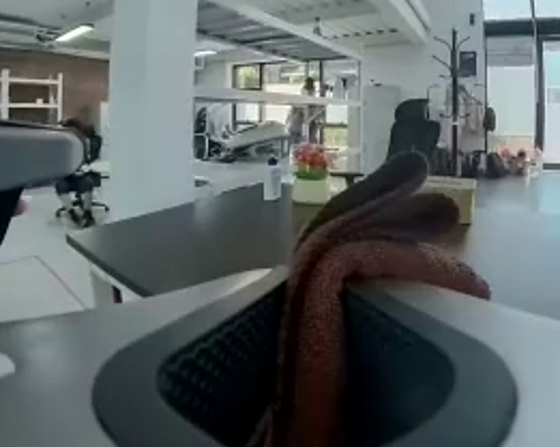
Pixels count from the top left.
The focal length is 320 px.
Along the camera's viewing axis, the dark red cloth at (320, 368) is 105 millimetres out.
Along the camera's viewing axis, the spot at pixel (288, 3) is 3714 millimetres out.
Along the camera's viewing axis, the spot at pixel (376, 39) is 4846 millimetres out.
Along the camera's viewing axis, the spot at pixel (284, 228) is 811 millimetres out.
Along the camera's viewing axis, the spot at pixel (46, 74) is 4653 millimetres out.
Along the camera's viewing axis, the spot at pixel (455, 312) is 78 millimetres out.
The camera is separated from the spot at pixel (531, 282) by 483 millimetres.
